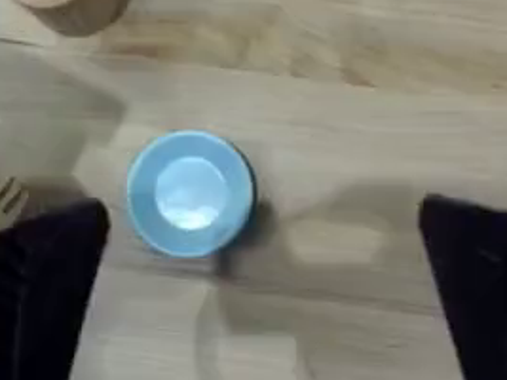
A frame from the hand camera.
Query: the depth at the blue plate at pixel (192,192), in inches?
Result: Roughly 17.0 inches from the viewpoint.
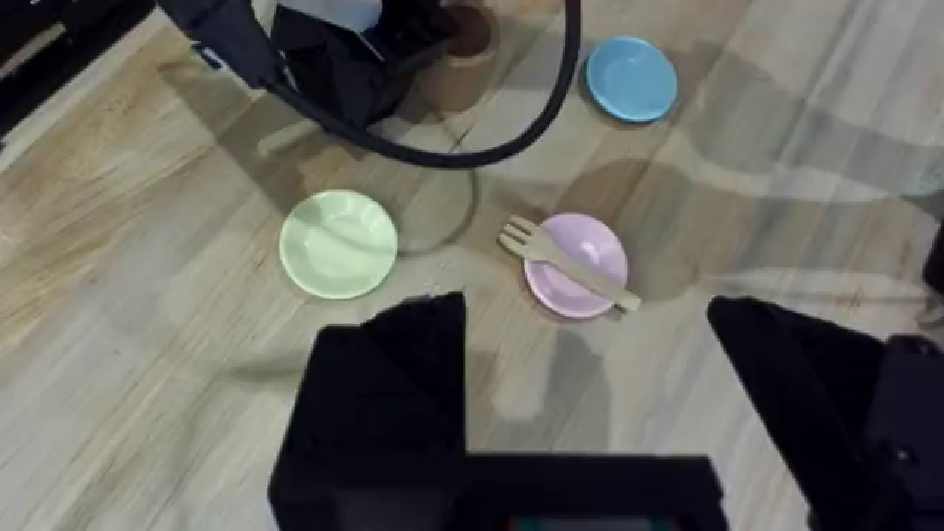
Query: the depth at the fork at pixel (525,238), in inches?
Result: Roughly 15.2 inches from the viewpoint.
